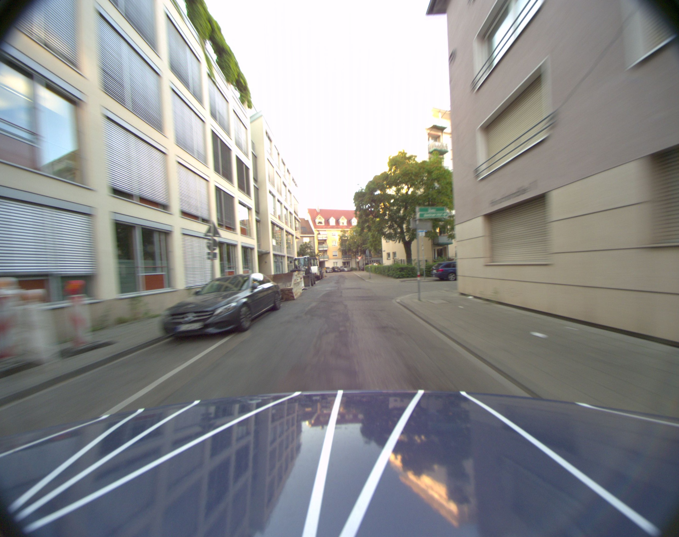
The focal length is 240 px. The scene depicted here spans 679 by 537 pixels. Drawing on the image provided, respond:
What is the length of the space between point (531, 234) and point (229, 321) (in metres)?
7.47

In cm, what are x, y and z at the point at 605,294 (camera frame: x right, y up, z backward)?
(456, -39, -410)

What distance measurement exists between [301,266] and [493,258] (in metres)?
14.1

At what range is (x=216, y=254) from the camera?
524 inches

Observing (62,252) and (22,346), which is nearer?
(22,346)

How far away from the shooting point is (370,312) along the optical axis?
774 centimetres

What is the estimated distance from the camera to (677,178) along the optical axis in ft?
10.8

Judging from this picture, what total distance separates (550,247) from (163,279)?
12576 mm

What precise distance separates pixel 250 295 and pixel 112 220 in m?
5.13

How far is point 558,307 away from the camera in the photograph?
5047 millimetres

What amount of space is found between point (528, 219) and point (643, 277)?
2791 millimetres

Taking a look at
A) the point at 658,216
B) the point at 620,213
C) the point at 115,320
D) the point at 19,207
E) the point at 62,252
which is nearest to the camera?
the point at 658,216

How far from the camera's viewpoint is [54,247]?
5878 mm

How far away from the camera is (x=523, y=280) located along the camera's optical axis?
5.94 meters

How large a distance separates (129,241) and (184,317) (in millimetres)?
5564

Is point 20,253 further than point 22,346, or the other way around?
point 20,253

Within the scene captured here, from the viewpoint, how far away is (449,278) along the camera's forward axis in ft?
57.3

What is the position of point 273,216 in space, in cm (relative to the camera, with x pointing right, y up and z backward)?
(-704, 572, -2487)

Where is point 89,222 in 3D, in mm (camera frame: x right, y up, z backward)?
(-7087, 1374, -6734)

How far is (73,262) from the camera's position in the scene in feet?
20.6

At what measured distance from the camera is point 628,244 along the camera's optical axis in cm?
375

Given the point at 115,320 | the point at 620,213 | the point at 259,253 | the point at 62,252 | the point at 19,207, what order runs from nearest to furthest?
the point at 620,213
the point at 19,207
the point at 62,252
the point at 115,320
the point at 259,253

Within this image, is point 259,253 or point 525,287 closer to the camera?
point 525,287
